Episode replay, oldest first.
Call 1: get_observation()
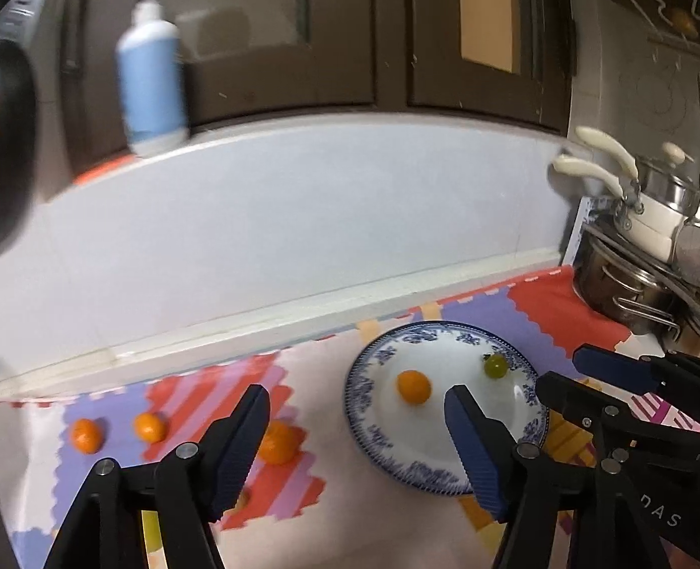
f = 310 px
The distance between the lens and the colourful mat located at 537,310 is 0.404 m.
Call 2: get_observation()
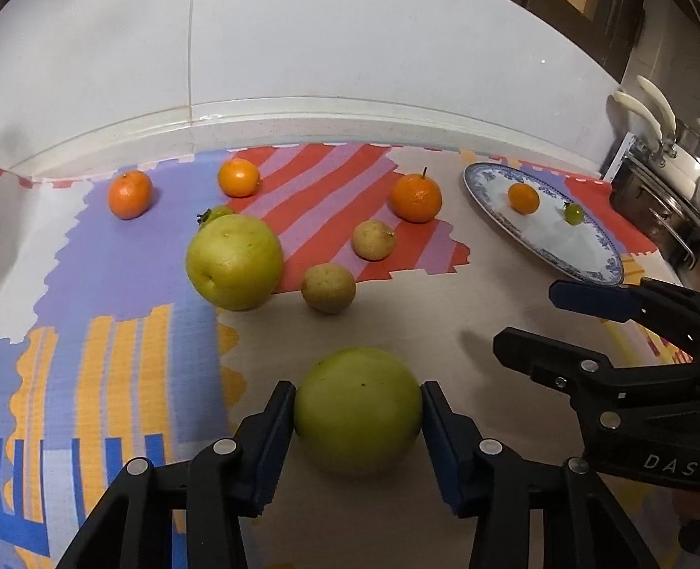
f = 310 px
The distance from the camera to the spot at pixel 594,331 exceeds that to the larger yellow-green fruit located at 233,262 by 0.060 m.
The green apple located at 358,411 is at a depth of 0.084 m.
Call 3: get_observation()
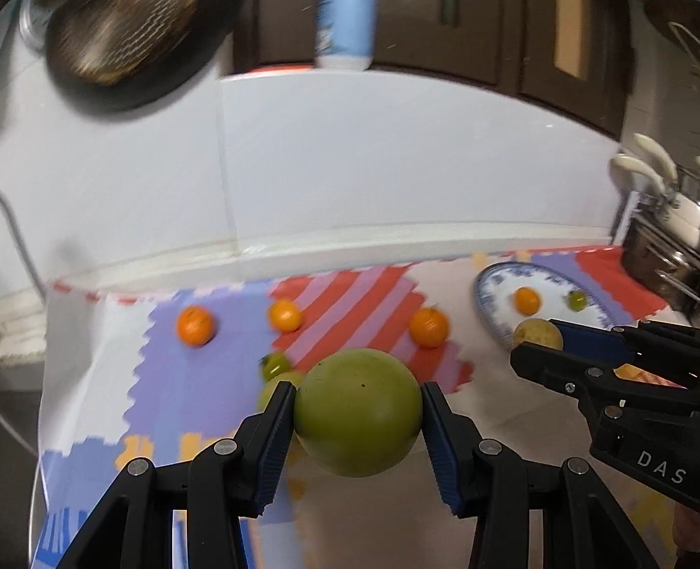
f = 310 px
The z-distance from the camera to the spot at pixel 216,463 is 0.064 m.
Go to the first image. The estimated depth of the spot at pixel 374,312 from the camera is 0.375 m.
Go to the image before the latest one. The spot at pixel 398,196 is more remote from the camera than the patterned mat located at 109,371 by 0.108 m.
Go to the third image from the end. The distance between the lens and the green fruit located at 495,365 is 0.297 m.
